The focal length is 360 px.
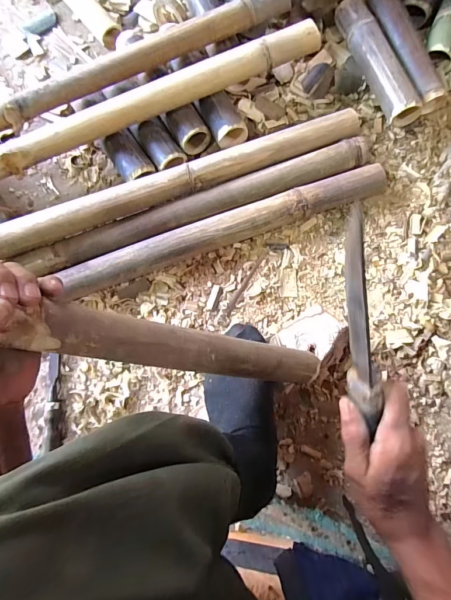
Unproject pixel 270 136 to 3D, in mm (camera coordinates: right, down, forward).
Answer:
(77, -280, 594)

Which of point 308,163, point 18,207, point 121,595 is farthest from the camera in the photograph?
point 18,207

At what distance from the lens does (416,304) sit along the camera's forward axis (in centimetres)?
58.5

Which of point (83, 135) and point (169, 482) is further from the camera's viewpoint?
point (83, 135)

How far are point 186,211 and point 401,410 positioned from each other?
0.419 m

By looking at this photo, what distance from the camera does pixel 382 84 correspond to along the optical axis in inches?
22.80

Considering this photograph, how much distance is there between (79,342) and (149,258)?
285mm

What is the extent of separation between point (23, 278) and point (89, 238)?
309 millimetres

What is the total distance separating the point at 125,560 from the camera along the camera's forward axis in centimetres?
18.2

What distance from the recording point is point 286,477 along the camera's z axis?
1.896 ft

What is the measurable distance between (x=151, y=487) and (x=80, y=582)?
0.193 feet

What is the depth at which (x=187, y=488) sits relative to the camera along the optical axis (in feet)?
0.798

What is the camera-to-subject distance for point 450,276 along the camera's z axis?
0.593 meters

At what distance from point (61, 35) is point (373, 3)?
0.607 metres

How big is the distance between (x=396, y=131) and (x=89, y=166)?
570 millimetres

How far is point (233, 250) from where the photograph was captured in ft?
2.071

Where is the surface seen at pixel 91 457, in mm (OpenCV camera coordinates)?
(-70, 82, 204)

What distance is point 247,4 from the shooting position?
0.561 metres

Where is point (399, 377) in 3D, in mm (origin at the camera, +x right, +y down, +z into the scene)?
(283, 125, 587)

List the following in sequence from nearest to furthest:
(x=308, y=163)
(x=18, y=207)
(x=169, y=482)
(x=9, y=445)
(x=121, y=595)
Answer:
(x=121, y=595), (x=169, y=482), (x=9, y=445), (x=308, y=163), (x=18, y=207)

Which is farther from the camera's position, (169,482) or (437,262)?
(437,262)

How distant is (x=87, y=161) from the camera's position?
2.217 feet

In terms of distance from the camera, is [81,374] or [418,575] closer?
[418,575]
